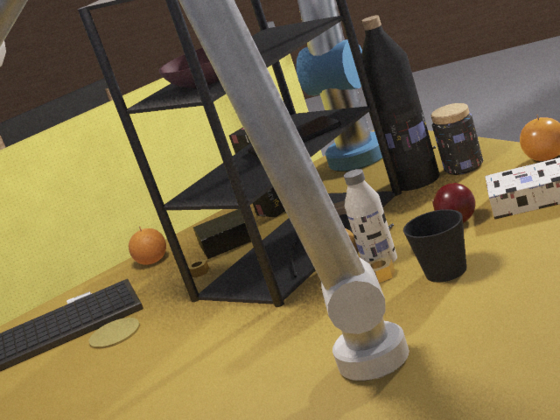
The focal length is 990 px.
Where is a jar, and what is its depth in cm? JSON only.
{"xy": [457, 139], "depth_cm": 174.8}
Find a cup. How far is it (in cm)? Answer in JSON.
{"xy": [438, 248], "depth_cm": 139.7}
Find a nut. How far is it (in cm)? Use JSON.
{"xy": [199, 268], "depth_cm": 172.1}
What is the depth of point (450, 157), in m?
1.767
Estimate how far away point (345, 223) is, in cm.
172.4
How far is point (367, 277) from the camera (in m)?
1.221
